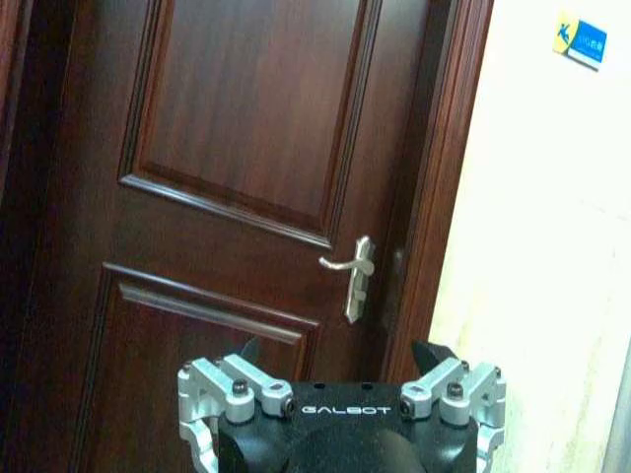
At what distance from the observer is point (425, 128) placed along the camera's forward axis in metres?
0.648

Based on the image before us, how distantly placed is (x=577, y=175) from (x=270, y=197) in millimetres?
663

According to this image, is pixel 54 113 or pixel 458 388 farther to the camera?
pixel 54 113

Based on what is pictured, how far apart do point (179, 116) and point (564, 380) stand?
931 millimetres

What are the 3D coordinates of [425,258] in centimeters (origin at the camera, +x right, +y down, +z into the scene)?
(20.1, 2.6, 61.5)

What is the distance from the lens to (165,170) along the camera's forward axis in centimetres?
63.6

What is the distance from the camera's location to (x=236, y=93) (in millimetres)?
655

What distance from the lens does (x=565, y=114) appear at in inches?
26.68

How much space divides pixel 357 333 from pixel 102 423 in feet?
1.781

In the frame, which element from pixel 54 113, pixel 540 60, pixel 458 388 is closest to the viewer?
pixel 458 388

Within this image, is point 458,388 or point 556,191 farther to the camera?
point 556,191

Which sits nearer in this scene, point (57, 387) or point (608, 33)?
point (57, 387)

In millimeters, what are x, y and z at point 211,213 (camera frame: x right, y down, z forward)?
(-223, -42, 655)

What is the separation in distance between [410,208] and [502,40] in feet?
1.035

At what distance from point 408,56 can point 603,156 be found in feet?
1.504

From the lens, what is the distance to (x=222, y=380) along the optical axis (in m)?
0.142

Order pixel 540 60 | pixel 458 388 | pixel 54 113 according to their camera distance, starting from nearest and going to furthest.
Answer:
1. pixel 458 388
2. pixel 54 113
3. pixel 540 60

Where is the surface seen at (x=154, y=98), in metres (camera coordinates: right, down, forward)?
(-0.328, -0.212, 0.628)

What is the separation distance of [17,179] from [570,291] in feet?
3.557

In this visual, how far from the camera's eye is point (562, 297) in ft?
2.293

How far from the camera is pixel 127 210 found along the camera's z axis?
0.626 m

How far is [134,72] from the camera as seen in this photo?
619mm

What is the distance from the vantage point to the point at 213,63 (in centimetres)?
64.5
